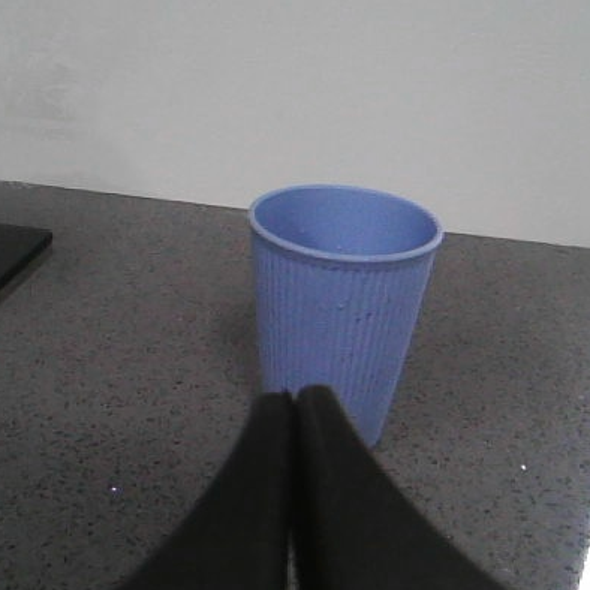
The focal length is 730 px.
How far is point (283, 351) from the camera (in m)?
0.29
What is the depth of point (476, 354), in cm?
41.8
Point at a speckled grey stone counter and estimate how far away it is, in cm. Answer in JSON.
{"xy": [84, 426], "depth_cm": 33.5}
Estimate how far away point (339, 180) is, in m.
0.58
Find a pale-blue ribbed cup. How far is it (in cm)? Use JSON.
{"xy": [345, 297], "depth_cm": 27.2}
